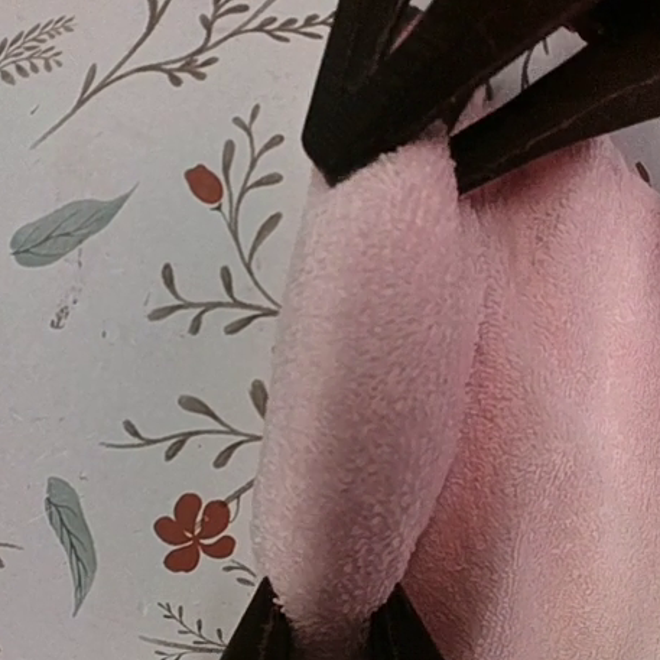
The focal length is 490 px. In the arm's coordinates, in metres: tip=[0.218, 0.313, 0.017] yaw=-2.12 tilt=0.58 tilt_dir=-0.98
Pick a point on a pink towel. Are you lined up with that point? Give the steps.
Pink towel: at (496, 441)
Where the gripper would land: (315, 573)
Error right in the picture ≈ 0.043 m
Error up in the picture ≈ 0.029 m
Picture right, in the arm's axes = (cos(yaw), sin(yaw)) = (cos(-2.12), sin(-2.12)) = (-0.522, -0.853)
Picture up, in the arm's axes = (-sin(yaw), cos(yaw)) = (0.853, -0.522)
Move = error right · picture right + error up · picture up = 0.043 · (-0.522, -0.853) + 0.029 · (0.853, -0.522) = (0.002, -0.052) m
Target = tip + move = (0.218, 0.313) + (0.002, -0.052) = (0.220, 0.261) m
Length of the move = √(0.002² + (-0.052)²) = 0.052 m
Lined up (within 0.02 m)? 0.052 ≥ 0.02, so no
